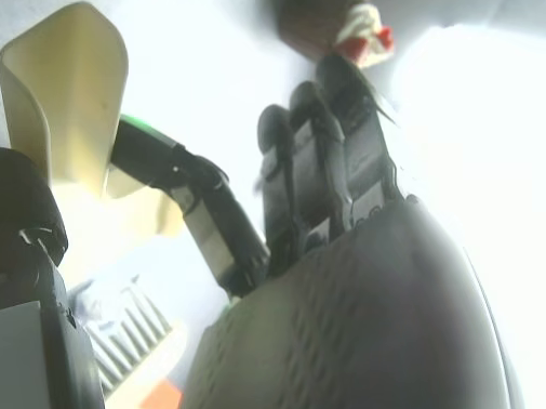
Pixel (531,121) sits 0.302 m from the camera.
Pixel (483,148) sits 0.355 m from the camera.
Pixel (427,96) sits 0.350 m from the camera.
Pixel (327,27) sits 0.248 m from the camera.
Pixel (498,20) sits 0.264 m from the camera.
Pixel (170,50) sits 0.201 m from the camera.
